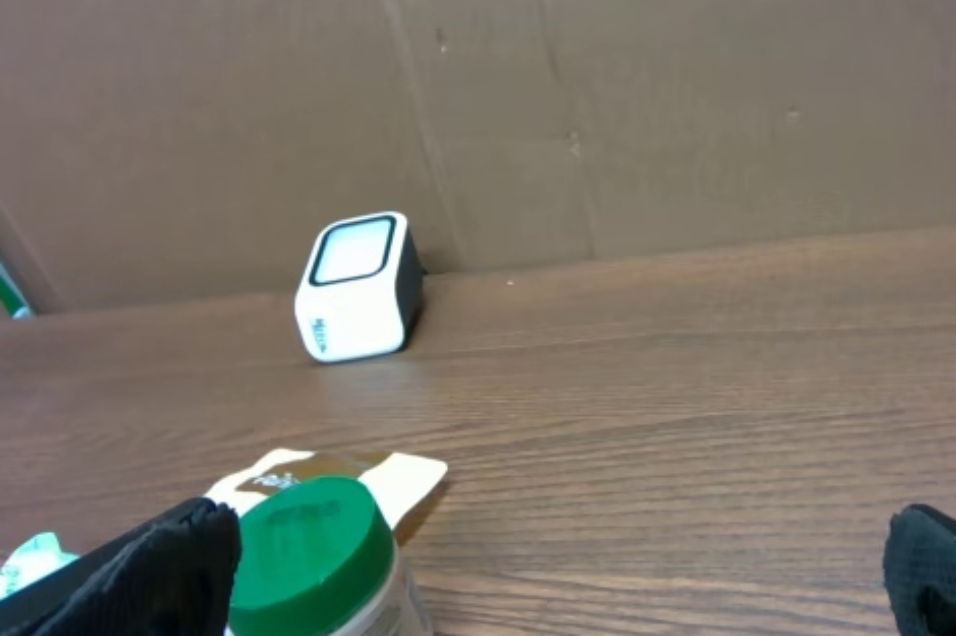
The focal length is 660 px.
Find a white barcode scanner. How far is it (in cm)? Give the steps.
Position in the image: (361, 285)
Opposite edges: (296, 297), (421, 277)
Apparent size = sqrt((421 - 296)^2 + (297 - 277)^2) = 127 px
Real size ≈ 10.9 cm
Depth = focal length * real size / apparent size = 660 * 10.9 / 127 = 56.6 cm
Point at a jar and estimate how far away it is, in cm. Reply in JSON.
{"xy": [324, 594], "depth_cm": 23.4}
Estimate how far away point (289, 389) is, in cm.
54.9
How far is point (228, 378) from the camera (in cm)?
58.9
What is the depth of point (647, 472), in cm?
37.4
